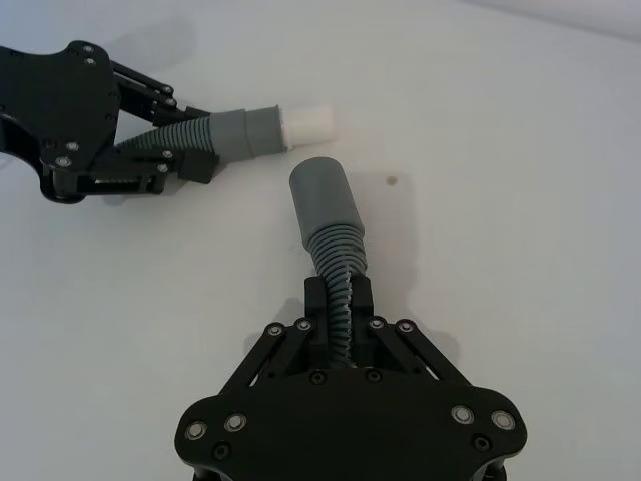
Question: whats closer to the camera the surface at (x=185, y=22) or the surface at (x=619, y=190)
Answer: surface at (x=619, y=190)

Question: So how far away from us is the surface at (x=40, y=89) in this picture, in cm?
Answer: 15.0

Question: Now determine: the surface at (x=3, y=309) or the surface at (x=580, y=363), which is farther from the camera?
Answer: surface at (x=3, y=309)

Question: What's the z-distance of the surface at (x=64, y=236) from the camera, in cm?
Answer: 19.6

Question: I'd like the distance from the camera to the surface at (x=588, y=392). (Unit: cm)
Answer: 13.8

